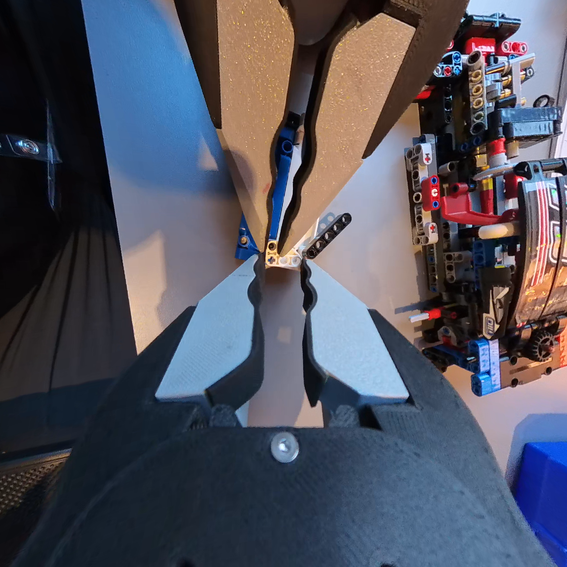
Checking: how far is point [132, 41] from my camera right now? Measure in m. approx. 0.136 m
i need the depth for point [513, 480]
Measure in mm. approx. 242 mm
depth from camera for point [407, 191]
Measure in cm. approx. 18.6 cm
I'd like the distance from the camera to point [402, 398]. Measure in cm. approx. 6.3 cm
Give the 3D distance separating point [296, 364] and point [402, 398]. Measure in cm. approx. 12.0 cm
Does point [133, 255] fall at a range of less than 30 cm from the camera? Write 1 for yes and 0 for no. 1
